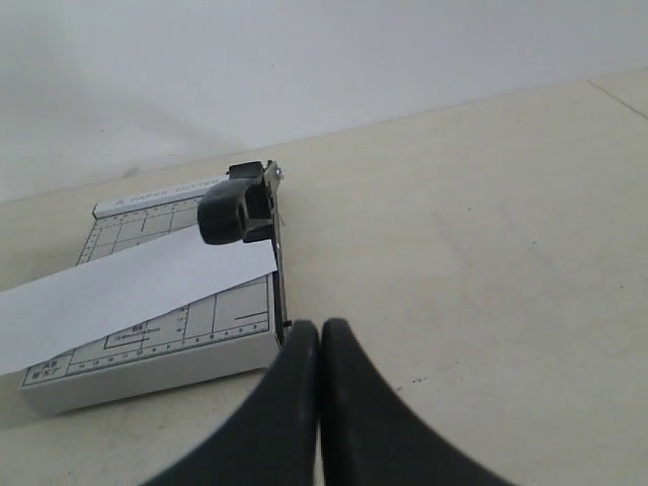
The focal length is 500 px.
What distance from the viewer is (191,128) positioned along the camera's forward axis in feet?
2.01

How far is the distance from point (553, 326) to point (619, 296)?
0.178ft

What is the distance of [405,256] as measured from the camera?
0.42m

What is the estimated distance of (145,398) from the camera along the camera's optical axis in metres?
0.35

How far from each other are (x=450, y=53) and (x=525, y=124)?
120 mm

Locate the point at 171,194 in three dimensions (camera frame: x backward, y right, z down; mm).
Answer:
(-495, -149, -26)

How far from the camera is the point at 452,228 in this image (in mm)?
441

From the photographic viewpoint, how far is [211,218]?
0.652 feet

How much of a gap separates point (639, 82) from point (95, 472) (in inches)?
26.23

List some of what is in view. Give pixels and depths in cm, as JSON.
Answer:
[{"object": "paper", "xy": [132, 286], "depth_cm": 39.9}, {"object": "handle", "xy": [236, 211], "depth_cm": 20.1}]

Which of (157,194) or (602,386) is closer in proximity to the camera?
(602,386)

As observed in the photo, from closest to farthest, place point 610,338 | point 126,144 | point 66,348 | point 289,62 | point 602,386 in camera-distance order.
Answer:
point 602,386
point 610,338
point 66,348
point 289,62
point 126,144

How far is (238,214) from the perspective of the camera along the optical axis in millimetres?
202

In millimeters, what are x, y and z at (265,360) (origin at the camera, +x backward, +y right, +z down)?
(-346, -39, 97)

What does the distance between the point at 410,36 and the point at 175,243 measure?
0.35 meters

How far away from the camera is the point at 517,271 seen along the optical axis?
385 mm

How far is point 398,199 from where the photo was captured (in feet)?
1.61

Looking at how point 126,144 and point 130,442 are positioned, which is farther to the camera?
point 126,144
